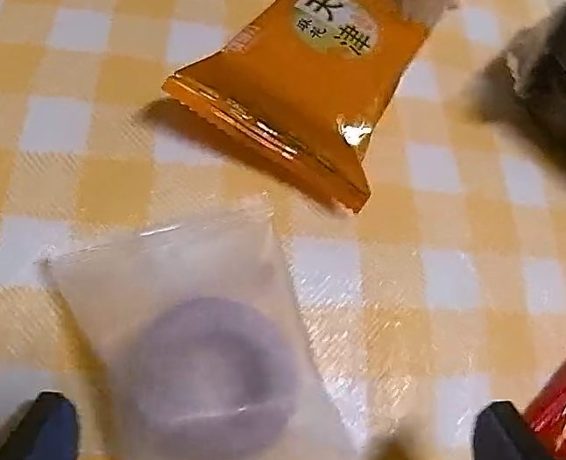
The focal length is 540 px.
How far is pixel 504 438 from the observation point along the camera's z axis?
3.68 inches

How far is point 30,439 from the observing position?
0.088 meters

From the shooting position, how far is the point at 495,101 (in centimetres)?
19.1

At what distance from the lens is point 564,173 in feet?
0.599

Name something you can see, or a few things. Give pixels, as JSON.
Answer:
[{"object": "orange snack pack", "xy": [318, 63]}, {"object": "purple ring", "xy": [207, 374]}]

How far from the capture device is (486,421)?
0.338 feet
